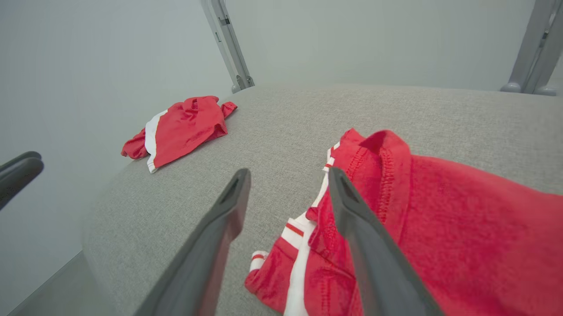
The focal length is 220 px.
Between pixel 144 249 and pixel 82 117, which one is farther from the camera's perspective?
pixel 82 117

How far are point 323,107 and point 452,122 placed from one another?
0.177 m

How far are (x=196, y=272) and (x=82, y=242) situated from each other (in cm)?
38.7

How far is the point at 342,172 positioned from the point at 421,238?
0.241ft

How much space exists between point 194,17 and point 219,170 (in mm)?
767

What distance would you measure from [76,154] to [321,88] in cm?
72.2

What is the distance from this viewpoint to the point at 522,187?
121 mm

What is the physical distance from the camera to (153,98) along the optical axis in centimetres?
75.2

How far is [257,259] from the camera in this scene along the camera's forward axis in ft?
0.579

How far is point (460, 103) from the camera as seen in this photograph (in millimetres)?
288

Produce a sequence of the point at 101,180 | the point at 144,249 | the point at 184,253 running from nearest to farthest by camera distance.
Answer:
the point at 184,253
the point at 144,249
the point at 101,180

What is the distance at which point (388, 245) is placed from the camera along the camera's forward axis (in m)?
0.066

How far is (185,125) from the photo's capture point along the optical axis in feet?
1.355

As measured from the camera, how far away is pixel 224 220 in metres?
0.080

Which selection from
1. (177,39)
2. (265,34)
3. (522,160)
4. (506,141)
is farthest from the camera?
(265,34)

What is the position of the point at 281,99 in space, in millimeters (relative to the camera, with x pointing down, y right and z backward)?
(-116, 0, -439)

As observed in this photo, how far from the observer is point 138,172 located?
1.244ft

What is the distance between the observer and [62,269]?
25.22 inches

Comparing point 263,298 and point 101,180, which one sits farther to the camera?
point 101,180

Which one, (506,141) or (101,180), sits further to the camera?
(101,180)

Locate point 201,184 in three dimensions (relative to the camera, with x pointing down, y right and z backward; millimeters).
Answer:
(37, -109, -295)

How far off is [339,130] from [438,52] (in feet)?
1.637

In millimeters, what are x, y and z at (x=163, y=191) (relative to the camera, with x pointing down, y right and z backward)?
(50, -170, -312)
